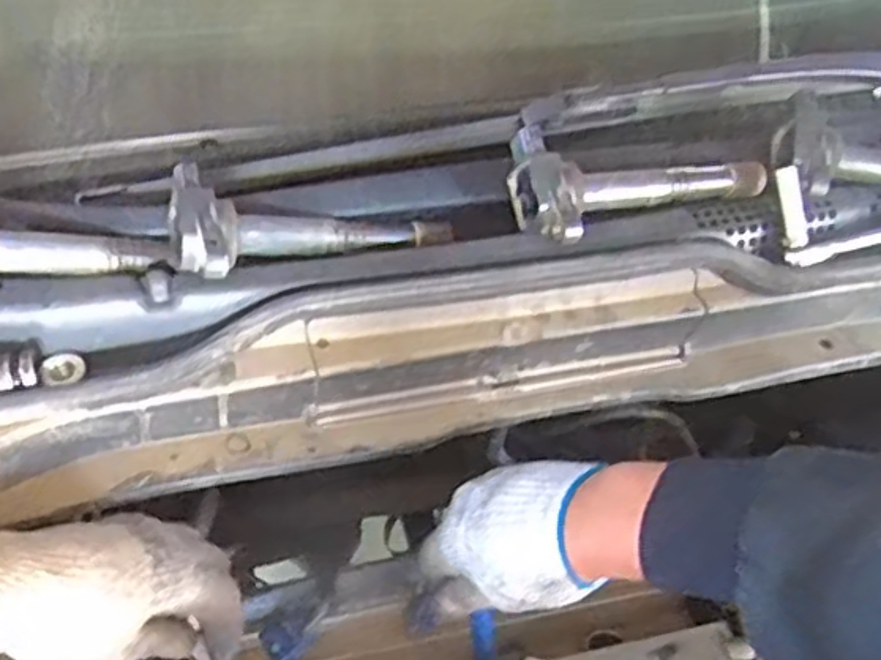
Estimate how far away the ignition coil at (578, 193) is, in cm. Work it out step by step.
Endpoints: (512, 150), (764, 188)
Physical size ≈ 15.8 cm
Apparent size = sqrt((764 - 512)^2 + (188 - 150)^2) = 255 px
Focal length ≈ 900 px
Depth = focal length * physical size / apparent size = 900 * 15.8 / 255 = 55.8 cm
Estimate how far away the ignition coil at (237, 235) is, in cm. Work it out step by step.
Endpoints: (171, 174), (451, 239)
Physical size ≈ 16.8 cm
Apparent size = sqrt((451 - 171)^2 + (239 - 174)^2) = 287 px
Depth = focal length * physical size / apparent size = 900 * 16.8 / 287 = 52.7 cm
